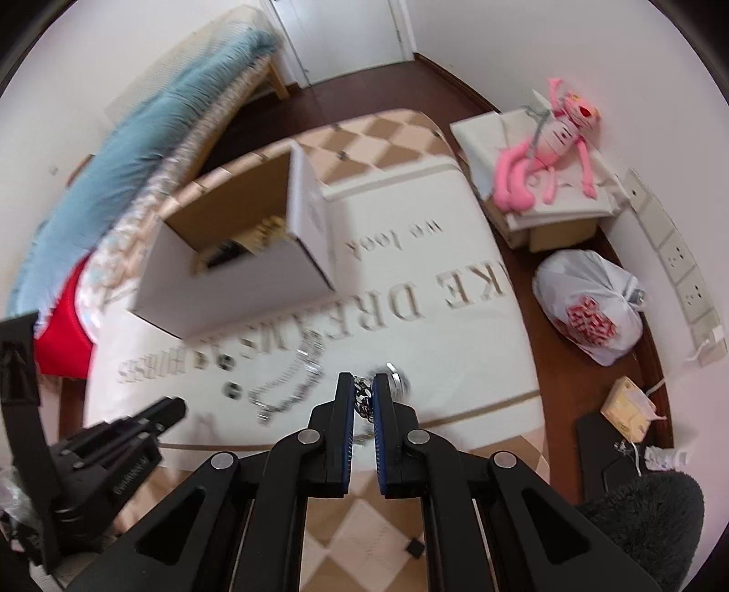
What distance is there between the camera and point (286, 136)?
1.319 metres

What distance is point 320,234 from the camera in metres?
0.220

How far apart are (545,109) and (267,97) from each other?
7.059 ft

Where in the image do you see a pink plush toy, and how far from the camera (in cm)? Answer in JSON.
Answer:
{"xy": [551, 146], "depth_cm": 49.1}

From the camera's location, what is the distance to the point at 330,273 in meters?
0.222

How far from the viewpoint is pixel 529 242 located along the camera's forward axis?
57.9 centimetres

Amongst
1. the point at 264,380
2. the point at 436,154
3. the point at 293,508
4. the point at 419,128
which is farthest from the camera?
the point at 419,128

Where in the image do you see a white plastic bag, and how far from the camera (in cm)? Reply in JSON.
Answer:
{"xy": [588, 314], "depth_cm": 40.7}

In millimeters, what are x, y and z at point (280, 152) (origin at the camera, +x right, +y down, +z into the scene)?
(-75, -145, 223)

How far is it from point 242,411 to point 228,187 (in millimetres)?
212

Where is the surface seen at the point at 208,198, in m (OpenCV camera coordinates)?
(-0.160, -0.116, 0.243)

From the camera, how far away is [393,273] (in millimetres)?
220

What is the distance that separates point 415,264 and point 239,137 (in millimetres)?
1968

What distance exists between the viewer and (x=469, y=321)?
188 millimetres

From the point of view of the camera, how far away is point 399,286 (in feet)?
0.701

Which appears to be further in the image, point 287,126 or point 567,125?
point 287,126

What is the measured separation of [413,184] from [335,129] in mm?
192

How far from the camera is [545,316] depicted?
597 millimetres

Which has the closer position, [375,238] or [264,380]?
[264,380]

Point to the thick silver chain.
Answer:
[362, 401]
